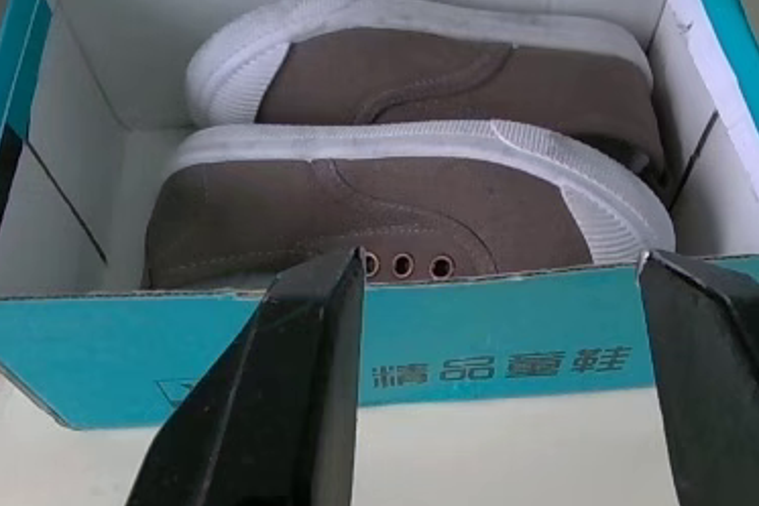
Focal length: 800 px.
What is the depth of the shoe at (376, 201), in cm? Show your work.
Physical size ≈ 14.6 cm
Edge pixels: (155, 208), (651, 194)
Size in the image = √((651 − 155)² + (208 − 194)²) = 496 px
Distance from the camera = focal length × physical size / size in the image = 800 × 14.6 / 496 = 23.5 cm
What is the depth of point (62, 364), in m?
0.213
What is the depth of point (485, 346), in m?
0.220
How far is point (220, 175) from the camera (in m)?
0.240
